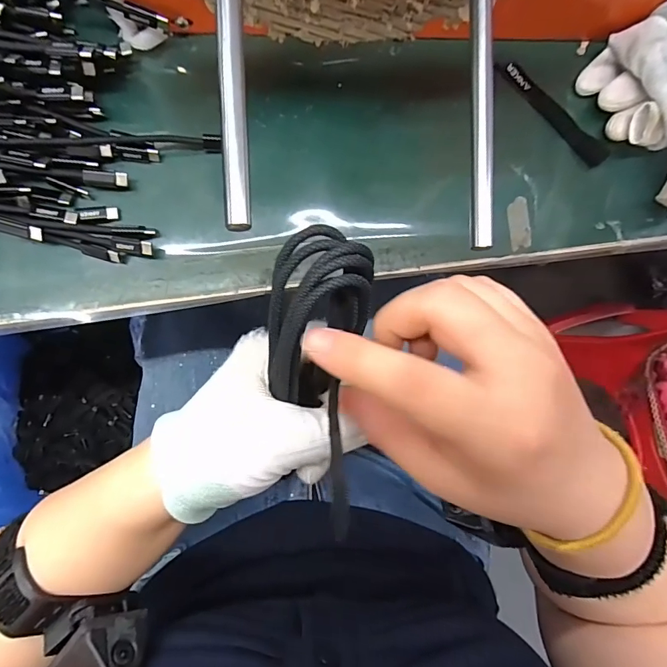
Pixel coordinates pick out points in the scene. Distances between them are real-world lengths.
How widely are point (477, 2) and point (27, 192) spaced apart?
26.5cm

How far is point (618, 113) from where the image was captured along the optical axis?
0.30 m

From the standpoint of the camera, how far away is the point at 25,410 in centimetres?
88.8

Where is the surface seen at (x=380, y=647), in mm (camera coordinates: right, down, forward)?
(23, 156, 215)

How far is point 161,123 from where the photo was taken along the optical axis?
0.32 m

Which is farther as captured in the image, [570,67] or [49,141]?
[570,67]

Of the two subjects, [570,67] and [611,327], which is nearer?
[570,67]

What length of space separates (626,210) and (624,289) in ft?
2.96

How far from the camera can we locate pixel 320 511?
0.35 meters

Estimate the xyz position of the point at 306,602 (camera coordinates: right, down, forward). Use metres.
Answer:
(-0.016, 0.153, 0.244)

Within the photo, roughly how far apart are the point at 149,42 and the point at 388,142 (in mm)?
169

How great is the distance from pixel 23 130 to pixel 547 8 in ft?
1.16

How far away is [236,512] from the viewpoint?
1.174 feet

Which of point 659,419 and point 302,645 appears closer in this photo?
point 302,645

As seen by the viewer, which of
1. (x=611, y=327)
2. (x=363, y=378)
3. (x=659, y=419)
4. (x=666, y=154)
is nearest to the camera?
(x=363, y=378)

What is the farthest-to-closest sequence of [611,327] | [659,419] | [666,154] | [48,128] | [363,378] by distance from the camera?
[611,327] > [659,419] > [666,154] > [48,128] > [363,378]

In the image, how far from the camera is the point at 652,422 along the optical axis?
659 millimetres

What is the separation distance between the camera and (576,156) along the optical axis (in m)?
0.31

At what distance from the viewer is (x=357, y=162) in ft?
0.98

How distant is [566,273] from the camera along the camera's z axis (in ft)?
3.76

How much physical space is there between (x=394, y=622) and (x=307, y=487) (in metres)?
0.14

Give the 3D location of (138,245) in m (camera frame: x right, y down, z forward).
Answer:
(-0.122, -0.055, 0.265)

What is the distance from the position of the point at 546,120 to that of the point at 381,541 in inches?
13.00
